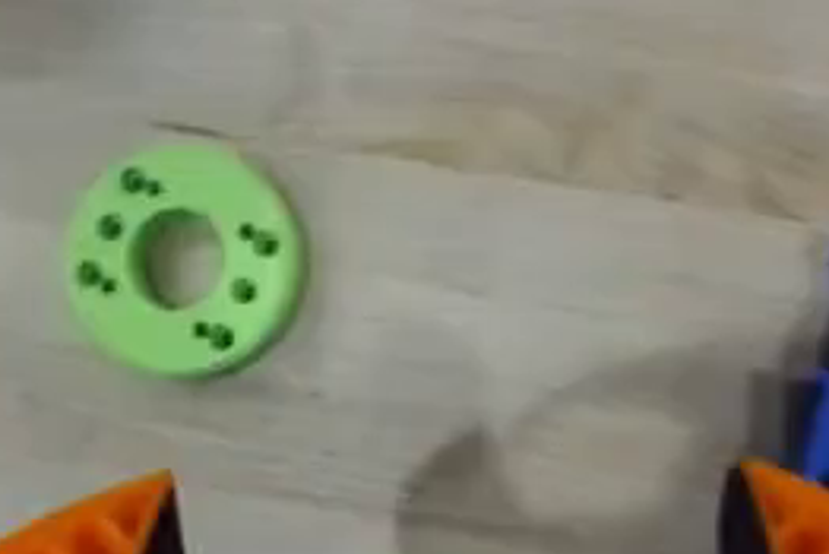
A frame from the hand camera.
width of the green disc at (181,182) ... 9 centimetres
